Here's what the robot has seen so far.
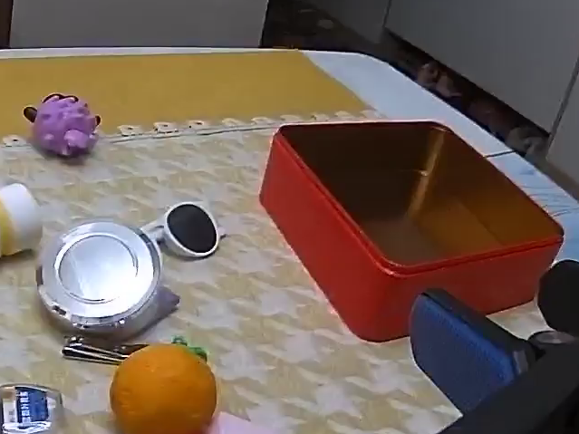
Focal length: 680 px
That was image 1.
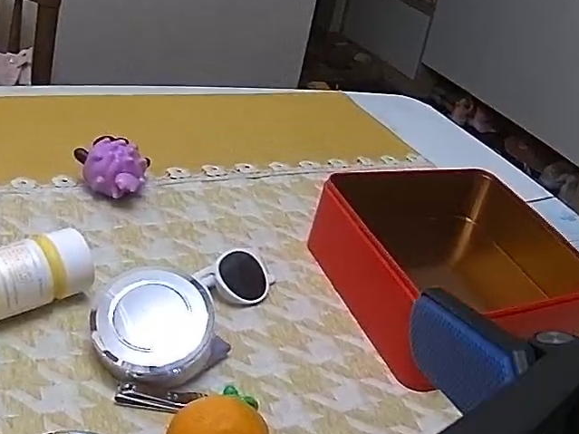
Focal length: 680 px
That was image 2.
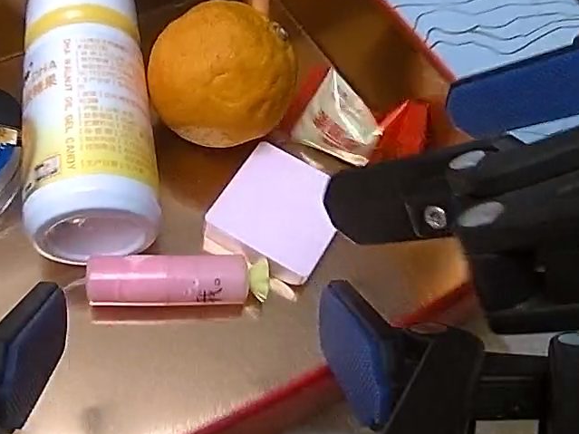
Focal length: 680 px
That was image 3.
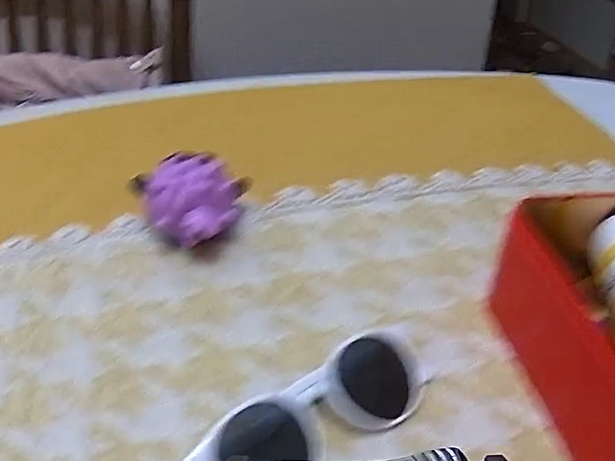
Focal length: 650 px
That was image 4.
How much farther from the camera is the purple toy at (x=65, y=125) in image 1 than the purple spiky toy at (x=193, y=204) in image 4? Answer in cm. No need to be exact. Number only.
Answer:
21
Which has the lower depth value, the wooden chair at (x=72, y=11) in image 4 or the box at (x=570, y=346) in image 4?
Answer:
box
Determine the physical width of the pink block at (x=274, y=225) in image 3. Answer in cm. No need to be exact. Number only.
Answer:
4
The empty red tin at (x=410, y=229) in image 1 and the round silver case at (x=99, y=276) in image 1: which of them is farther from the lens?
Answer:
empty red tin
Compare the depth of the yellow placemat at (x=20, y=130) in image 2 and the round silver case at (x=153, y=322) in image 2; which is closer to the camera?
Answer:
round silver case
